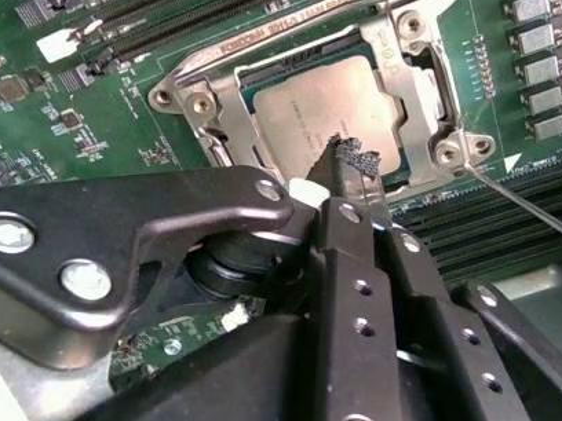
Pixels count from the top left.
Relative to the camera, the spot at (444, 88) sits at a depth of 17.3 cm.
From the camera's viewpoint, the closer of the cpu cover near (420, 88) and the spot at (72, 337) is the spot at (72, 337).
The Euclidean distance from the cpu cover near (420, 88) to the spot at (396, 84) measures 0.8 cm.
In this image, the depth of the spot at (396, 84) is roughly 16.6 cm.
